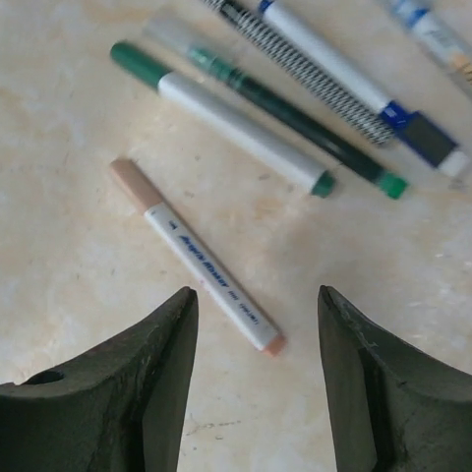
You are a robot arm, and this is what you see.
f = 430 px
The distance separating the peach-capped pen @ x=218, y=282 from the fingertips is 0.063 m.
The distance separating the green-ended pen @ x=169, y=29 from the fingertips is 0.138 m.
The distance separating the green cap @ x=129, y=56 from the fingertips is 0.133 m.
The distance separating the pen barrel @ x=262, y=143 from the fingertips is 0.074 m.
